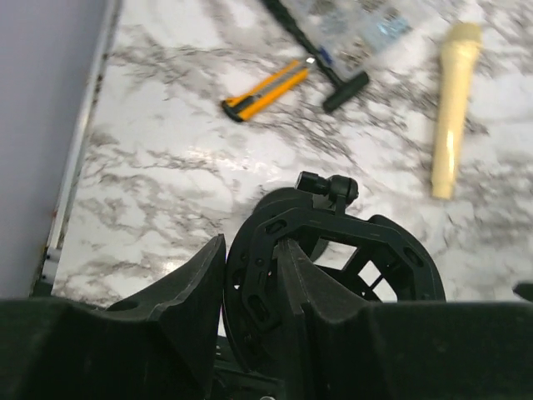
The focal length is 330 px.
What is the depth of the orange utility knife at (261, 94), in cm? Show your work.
True size ~ 13.1 cm
Endpoints: (227, 114), (311, 67)
Size in the image = sqrt((311 - 227)**2 + (114 - 67)**2) = 96 px
Distance = focal length * true size / size in the image = 330 * 13.1 / 96 = 45.0 cm
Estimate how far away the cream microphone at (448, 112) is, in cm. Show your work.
True size ~ 23.0 cm
Endpoints: (433, 196), (466, 23)
Size in the image = sqrt((466 - 433)**2 + (196 - 23)**2) = 176 px
Distance = focal length * true size / size in the image = 330 * 23.0 / 176 = 43.1 cm
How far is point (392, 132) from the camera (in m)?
0.464
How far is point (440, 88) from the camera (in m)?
0.465
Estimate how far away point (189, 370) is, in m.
0.073
